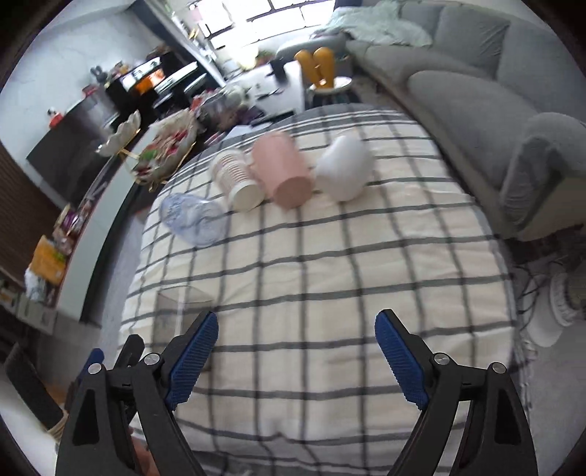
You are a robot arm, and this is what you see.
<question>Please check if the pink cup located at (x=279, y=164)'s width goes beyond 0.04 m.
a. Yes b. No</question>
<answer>a</answer>
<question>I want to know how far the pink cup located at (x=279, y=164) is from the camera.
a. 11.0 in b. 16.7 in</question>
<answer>a</answer>
